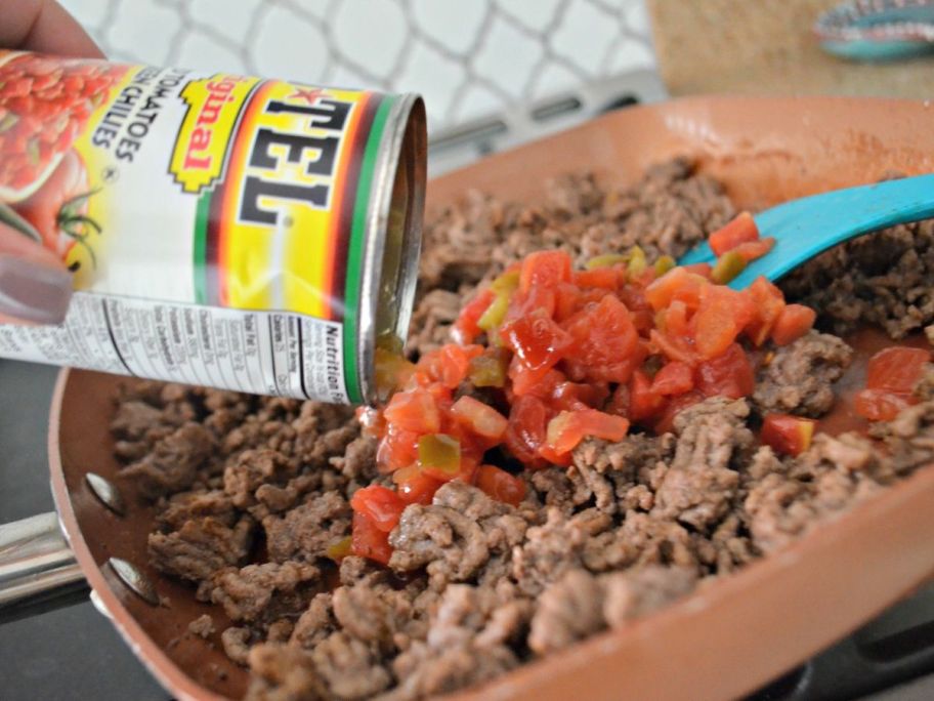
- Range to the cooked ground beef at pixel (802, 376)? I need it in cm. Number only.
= 31.7
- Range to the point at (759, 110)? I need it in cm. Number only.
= 39.5
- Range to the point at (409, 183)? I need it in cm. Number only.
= 31.9
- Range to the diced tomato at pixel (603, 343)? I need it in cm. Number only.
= 32.3
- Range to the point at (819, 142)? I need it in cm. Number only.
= 37.9
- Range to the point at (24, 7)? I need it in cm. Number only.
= 31.6
